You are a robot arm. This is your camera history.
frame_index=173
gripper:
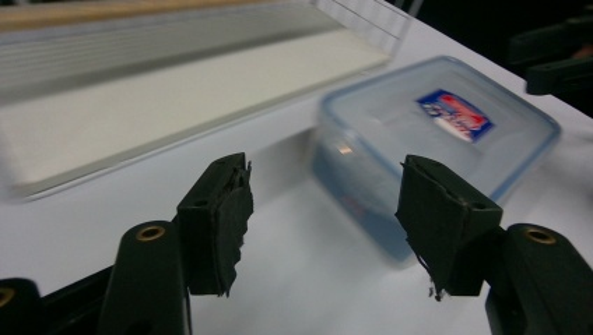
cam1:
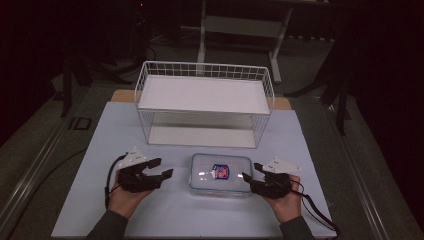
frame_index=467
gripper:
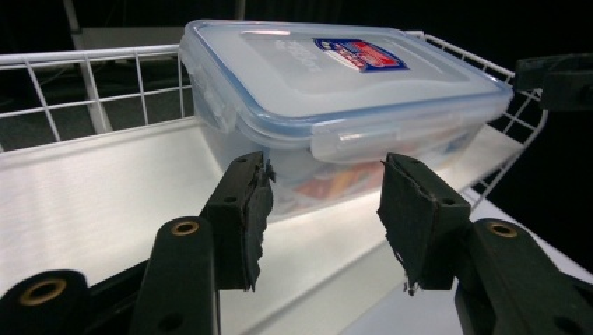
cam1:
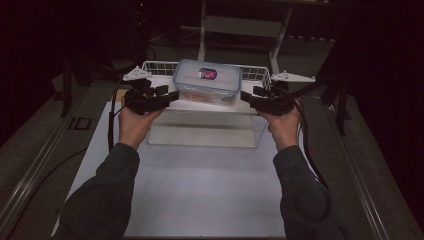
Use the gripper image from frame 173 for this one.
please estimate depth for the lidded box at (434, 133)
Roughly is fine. ~207 millimeters
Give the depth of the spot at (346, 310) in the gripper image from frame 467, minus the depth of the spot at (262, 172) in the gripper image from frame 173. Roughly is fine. 92 millimeters
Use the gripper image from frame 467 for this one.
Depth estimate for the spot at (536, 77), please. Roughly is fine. ~241 millimeters
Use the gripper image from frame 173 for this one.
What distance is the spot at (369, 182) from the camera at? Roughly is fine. ~195 millimeters
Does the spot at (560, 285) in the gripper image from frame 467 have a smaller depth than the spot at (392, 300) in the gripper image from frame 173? Yep
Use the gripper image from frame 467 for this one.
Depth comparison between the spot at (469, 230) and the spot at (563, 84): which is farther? The spot at (563, 84)
